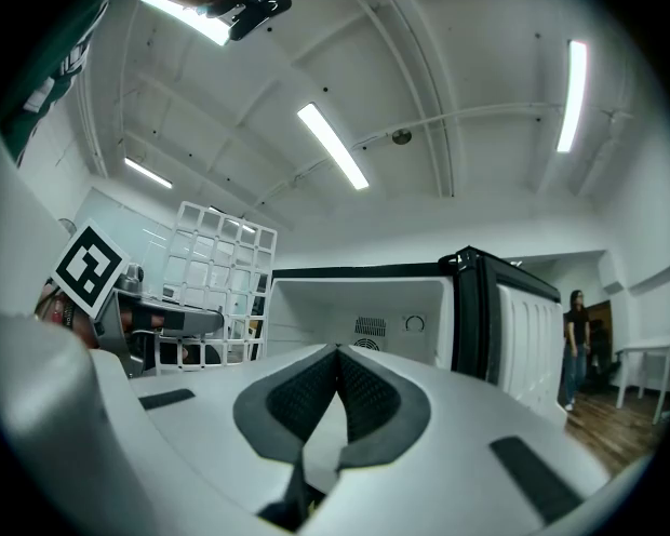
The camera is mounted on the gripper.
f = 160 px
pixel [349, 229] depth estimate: 3.37 meters
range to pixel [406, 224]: 2.68 meters
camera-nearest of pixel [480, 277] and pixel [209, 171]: Pixel [480, 277]
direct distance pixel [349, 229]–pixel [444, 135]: 2.34 meters
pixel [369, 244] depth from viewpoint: 3.01 meters
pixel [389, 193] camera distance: 2.90 meters
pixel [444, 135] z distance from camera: 1.42 meters
